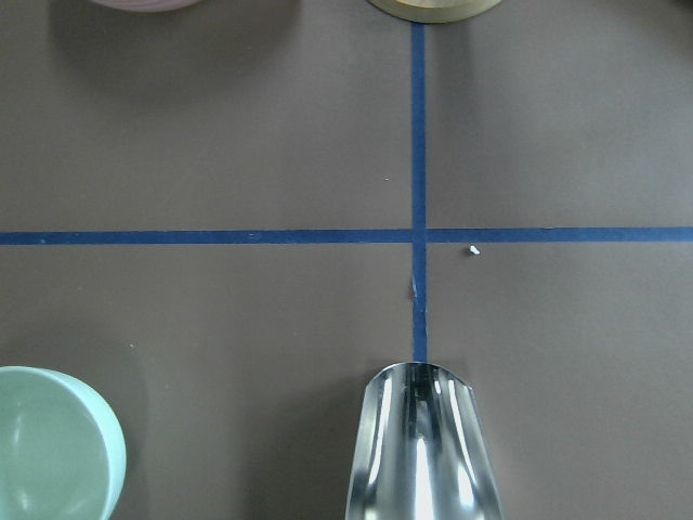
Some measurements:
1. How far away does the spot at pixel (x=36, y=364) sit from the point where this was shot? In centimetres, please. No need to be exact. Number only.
38
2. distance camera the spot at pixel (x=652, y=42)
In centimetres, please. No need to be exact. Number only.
35
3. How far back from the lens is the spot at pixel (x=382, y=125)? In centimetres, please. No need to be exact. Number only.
37
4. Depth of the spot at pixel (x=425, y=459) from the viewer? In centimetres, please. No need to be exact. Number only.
33
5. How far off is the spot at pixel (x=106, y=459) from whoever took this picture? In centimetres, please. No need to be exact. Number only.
36
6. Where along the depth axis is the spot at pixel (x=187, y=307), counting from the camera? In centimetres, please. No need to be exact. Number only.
37
